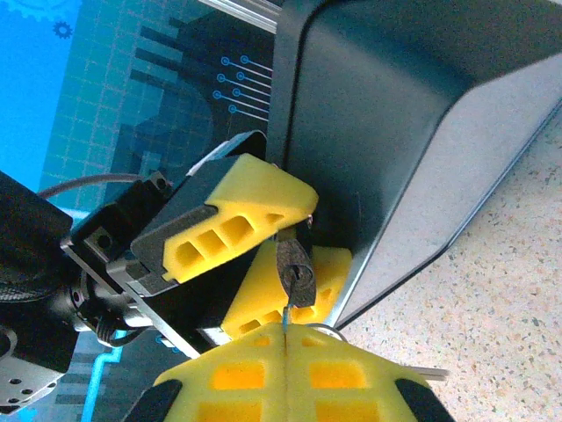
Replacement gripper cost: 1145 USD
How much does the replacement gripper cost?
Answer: The replacement gripper costs 1145 USD.
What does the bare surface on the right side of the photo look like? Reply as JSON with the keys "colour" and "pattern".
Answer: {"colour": "beige", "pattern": "speckled"}
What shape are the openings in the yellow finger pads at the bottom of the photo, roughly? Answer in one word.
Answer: Rectangular
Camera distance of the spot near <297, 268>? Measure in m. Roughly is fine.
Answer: 0.13
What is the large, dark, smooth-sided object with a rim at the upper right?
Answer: It is a dark plastic bin or container.
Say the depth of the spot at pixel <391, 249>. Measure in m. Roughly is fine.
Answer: 0.16
